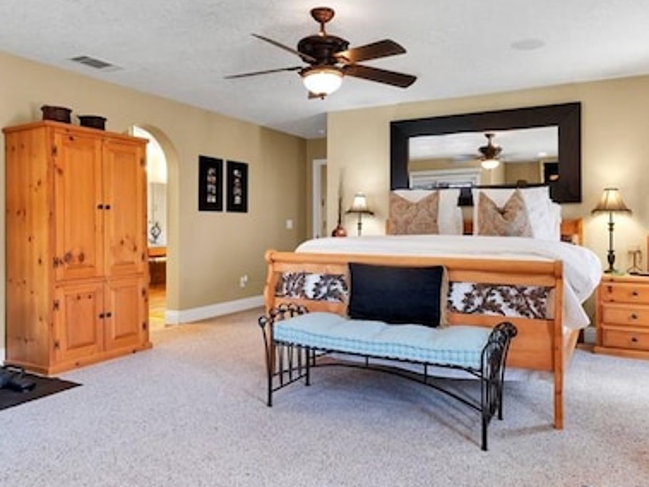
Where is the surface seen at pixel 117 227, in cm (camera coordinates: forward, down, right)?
(450, -15, -181)

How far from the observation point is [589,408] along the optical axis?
10.5 ft

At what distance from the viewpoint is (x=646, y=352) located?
443 cm

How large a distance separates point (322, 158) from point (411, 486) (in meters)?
6.22

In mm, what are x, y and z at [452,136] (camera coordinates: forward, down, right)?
(5635, -1197, 1427)

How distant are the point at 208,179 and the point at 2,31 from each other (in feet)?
9.21

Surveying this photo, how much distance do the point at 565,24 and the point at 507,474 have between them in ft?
9.64

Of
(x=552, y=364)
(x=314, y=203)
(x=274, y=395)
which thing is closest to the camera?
(x=552, y=364)

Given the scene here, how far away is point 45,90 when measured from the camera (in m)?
4.42

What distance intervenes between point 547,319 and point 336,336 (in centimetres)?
118

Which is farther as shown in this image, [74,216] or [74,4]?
[74,216]

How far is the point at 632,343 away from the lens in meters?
4.48

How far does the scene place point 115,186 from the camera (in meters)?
4.47

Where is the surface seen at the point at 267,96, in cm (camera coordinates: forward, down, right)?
(548, -159, -61)

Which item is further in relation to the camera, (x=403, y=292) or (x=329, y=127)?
(x=329, y=127)

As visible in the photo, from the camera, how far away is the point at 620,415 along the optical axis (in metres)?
3.08

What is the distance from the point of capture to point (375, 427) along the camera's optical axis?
2901 millimetres

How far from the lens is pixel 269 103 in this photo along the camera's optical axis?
19.0ft

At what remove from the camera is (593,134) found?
4985mm

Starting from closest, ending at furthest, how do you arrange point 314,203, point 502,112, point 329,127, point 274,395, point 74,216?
point 274,395 < point 74,216 < point 502,112 < point 329,127 < point 314,203

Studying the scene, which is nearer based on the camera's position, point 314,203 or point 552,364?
point 552,364

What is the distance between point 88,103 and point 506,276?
13.2ft

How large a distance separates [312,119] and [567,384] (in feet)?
14.3
